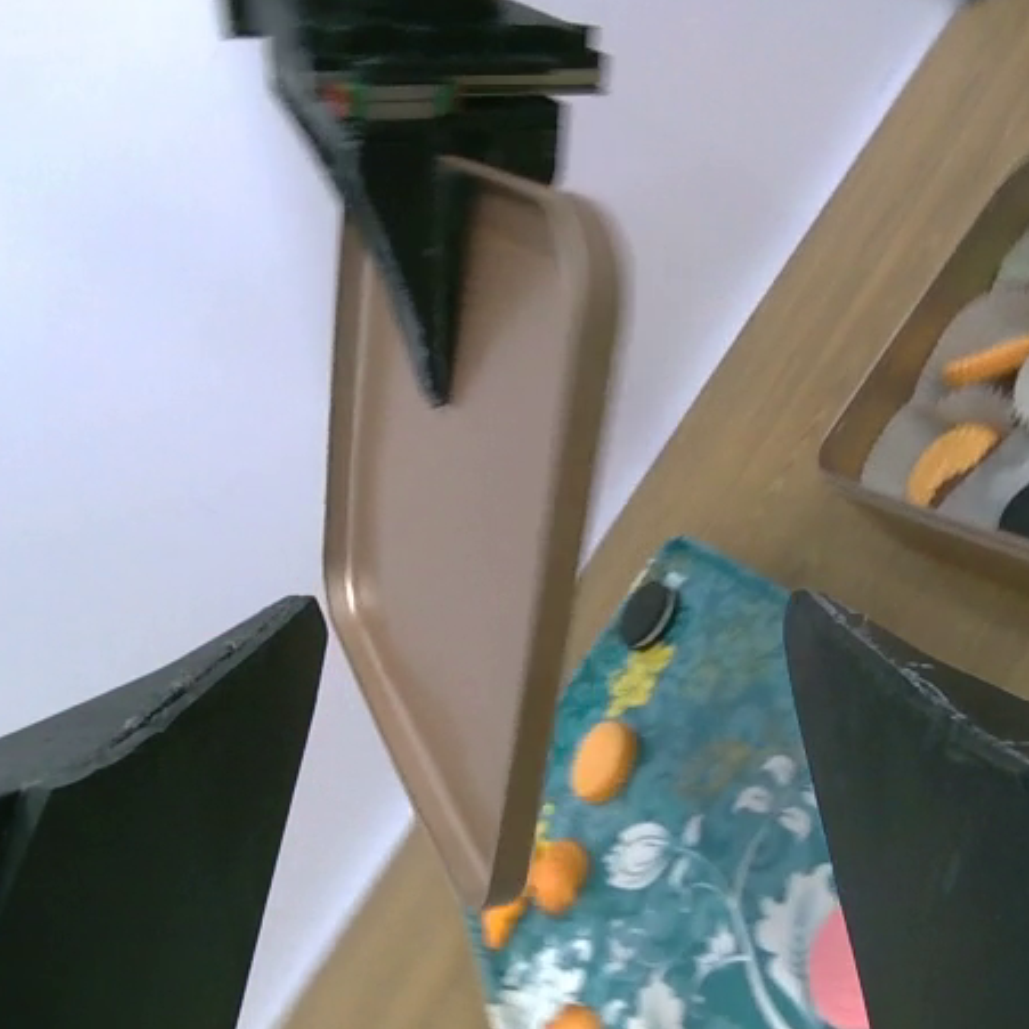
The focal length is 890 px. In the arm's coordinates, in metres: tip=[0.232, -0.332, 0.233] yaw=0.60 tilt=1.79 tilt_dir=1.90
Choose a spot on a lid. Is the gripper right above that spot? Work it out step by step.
Lid: at (455, 503)
Spot straight below the gripper: right of the picture
Offset right in the picture: about -0.052 m
Offset up in the picture: about 0.112 m
Picture right, in the arm's axes = (cos(yaw), sin(yaw)) = (cos(0.60), sin(0.60)) = (0.825, 0.565)
Picture up, in the arm's axes = (-sin(yaw), cos(yaw)) = (-0.565, 0.825)
Move = offset right * picture right + offset up * picture up = -0.052 * (0.825, 0.565) + 0.112 * (-0.565, 0.825) = (-0.106, 0.063) m
Target = tip + move = (0.232, -0.332) + (-0.106, 0.063) = (0.126, -0.269) m
Distance to move = sqrt((-0.106)^2 + 0.063^2) = 0.123 m
Lined up (within 0.02 m)? 0.123 >= 0.02, so no
